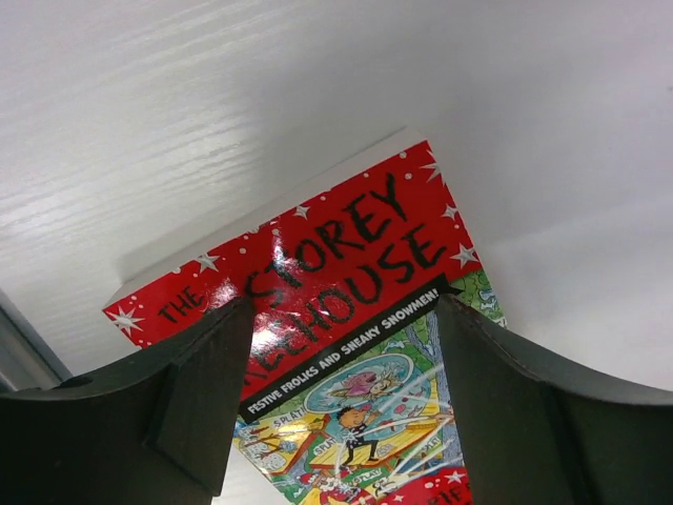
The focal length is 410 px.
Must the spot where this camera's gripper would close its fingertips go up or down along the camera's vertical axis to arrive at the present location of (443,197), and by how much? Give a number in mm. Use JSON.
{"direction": "up", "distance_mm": 37}

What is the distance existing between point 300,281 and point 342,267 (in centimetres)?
1.6

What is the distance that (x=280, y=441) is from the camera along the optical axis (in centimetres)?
17.9

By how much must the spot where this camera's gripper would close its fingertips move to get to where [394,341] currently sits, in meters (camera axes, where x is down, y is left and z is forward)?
(0.014, -0.019, 0.007)

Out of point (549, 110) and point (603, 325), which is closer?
point (549, 110)

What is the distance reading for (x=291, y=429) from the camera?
0.576ft

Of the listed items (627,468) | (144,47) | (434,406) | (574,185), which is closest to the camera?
(627,468)

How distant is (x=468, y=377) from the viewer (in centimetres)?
11.1

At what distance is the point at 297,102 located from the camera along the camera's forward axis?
13.5 centimetres

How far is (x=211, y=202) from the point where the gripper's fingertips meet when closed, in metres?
0.06

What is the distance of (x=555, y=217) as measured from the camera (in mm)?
154

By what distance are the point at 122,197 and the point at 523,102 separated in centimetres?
14.5

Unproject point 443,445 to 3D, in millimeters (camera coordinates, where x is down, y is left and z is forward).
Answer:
(86, -45, 182)

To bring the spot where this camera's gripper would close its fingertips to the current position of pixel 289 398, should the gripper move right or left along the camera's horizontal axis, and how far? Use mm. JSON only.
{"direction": "left", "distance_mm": 22}

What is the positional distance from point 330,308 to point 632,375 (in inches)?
5.90

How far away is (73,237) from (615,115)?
0.661ft

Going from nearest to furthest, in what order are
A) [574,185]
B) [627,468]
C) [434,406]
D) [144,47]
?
[627,468] < [144,47] < [574,185] < [434,406]

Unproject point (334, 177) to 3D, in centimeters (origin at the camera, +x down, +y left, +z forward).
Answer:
(-2.5, 0.2, 13.6)

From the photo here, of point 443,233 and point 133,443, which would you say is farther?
point 443,233

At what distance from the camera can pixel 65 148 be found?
0.14 m

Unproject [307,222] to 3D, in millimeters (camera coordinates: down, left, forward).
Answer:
(-10, 11, 135)

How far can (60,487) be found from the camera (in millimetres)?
56

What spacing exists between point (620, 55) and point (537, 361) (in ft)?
0.35

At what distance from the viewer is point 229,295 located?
147mm

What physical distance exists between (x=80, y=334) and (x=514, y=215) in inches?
7.48

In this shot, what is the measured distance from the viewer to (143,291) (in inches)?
5.79

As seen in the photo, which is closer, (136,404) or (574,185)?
(136,404)
